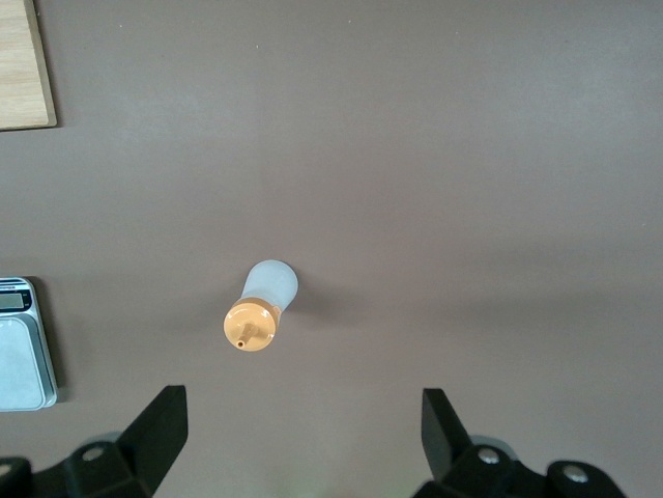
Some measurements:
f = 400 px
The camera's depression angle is 78°.
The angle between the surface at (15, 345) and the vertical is 88°.
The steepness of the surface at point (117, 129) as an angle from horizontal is 0°.
